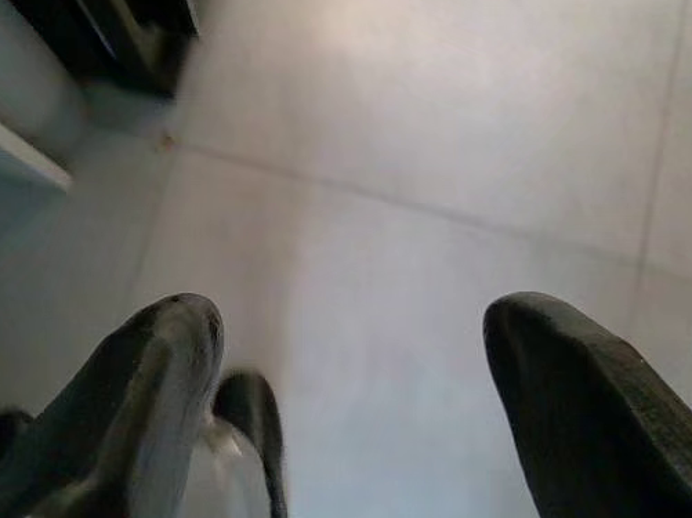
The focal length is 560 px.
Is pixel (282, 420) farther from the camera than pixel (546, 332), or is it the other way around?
pixel (282, 420)
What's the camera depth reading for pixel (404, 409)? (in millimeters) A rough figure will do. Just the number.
638
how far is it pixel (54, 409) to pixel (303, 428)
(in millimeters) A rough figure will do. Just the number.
582
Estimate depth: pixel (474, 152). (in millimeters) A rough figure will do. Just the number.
686
